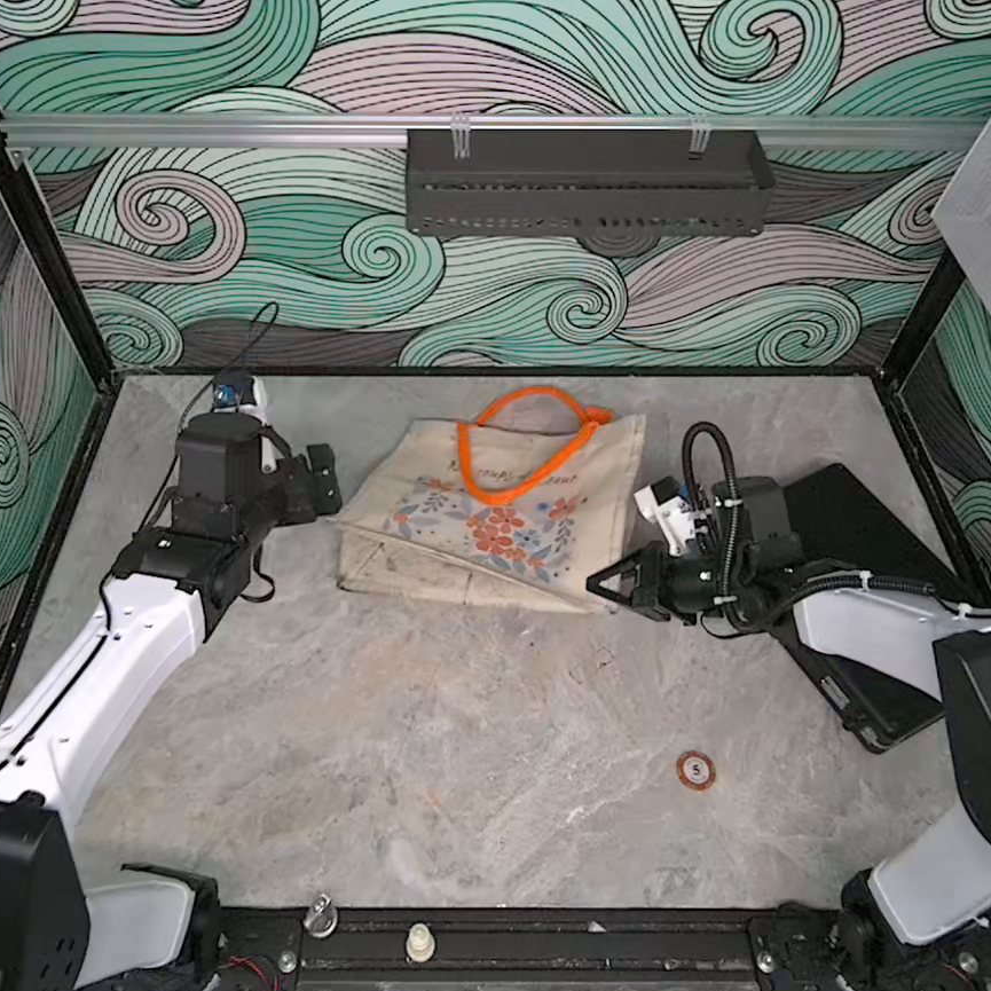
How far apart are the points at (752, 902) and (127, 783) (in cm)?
62.6
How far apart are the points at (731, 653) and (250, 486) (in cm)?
59.4
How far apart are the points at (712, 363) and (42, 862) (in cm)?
109.5
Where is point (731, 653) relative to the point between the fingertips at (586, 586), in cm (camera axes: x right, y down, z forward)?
17.3, 8.5, 4.5
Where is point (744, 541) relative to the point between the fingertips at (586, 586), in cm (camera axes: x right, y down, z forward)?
12.0, -6.7, -15.3
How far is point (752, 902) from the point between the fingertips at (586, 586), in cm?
33.2
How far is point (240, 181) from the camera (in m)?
1.05
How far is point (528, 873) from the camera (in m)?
0.80
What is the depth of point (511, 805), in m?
0.84
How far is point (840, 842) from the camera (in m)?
0.82
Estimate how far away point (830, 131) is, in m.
0.97
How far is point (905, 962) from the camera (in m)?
0.63
